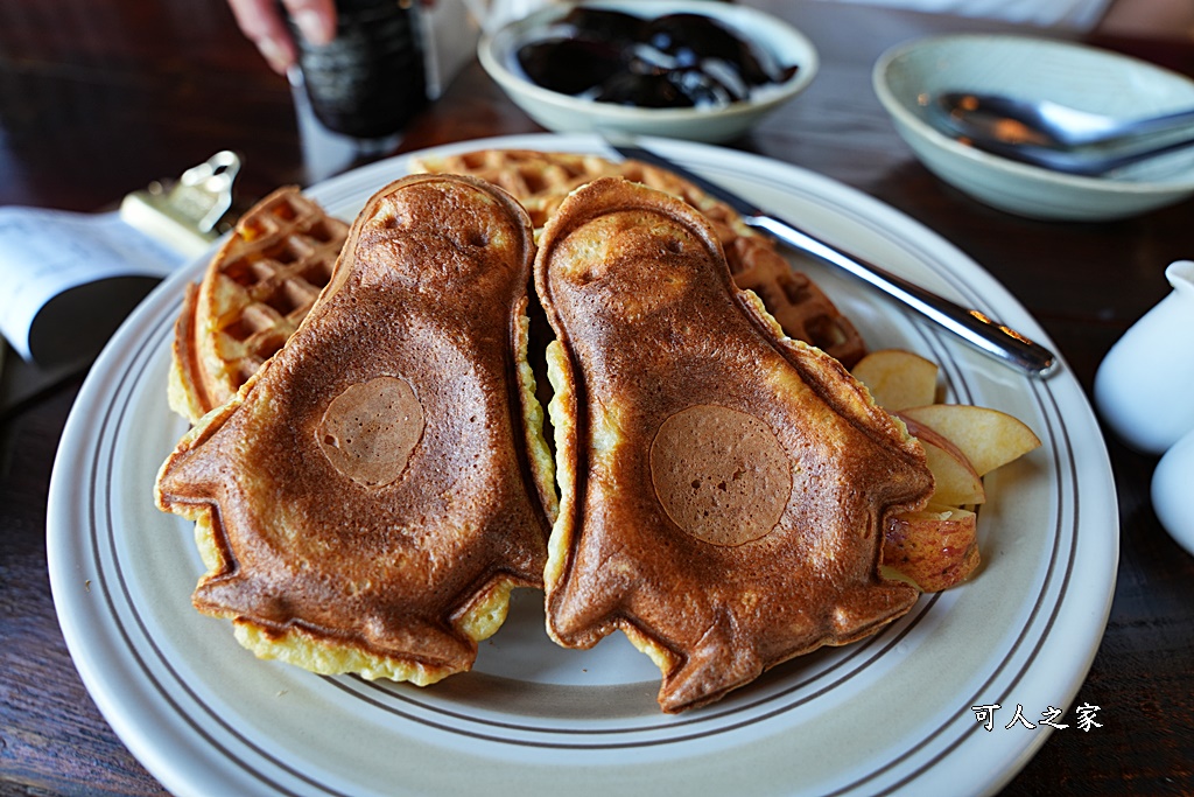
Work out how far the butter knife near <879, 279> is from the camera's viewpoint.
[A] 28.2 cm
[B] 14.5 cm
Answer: [A] 28.2 cm
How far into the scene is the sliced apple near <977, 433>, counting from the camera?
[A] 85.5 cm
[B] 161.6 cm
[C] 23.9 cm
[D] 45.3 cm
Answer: [C] 23.9 cm
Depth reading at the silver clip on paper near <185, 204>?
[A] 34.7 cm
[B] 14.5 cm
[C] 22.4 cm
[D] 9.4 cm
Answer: [A] 34.7 cm
